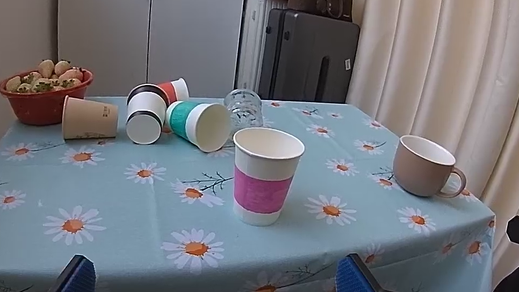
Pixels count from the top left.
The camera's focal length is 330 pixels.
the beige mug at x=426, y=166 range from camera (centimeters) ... 41.0
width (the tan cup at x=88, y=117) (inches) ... 2.3
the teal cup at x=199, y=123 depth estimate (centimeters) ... 47.0
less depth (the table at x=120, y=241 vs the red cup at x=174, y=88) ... table
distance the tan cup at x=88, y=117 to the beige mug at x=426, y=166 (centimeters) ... 50.1
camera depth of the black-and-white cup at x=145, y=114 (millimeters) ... 475
